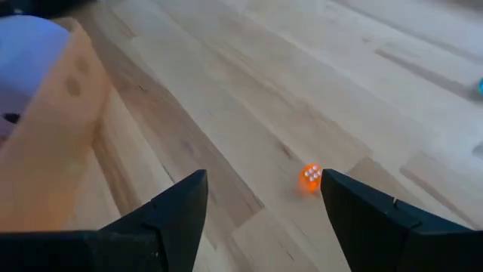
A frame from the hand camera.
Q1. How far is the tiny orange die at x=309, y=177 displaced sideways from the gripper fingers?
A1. Right 3.5 cm.

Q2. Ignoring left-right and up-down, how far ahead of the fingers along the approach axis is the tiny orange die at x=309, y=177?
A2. Approximately 5.7 cm.

